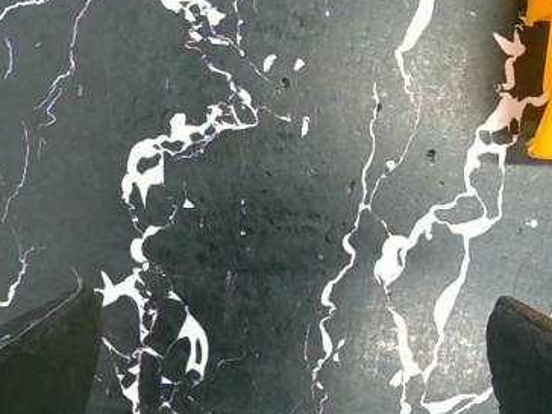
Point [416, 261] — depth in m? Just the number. 0.262
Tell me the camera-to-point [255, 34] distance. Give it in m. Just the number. 0.261
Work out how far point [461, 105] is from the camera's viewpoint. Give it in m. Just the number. 0.256
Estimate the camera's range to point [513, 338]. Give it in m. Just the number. 0.130
